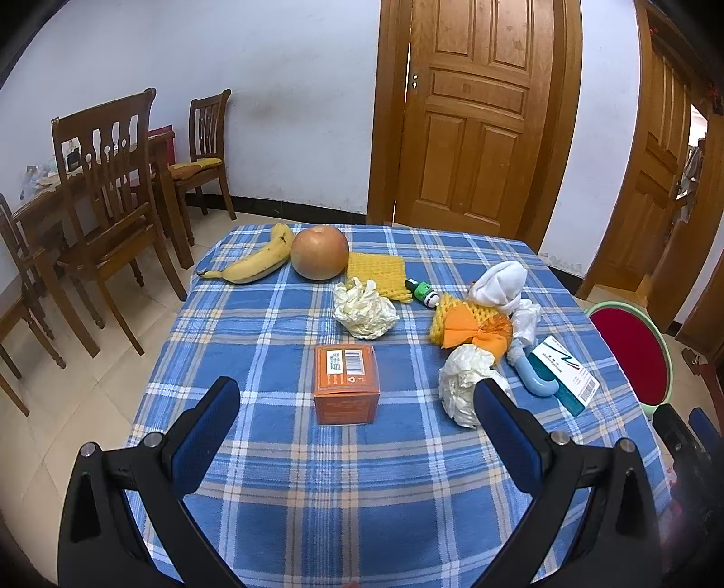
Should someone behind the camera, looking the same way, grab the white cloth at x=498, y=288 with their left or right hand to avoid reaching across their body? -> Right.
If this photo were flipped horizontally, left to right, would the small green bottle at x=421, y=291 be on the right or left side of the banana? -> Left.
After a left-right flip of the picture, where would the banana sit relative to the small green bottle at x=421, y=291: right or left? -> Right.
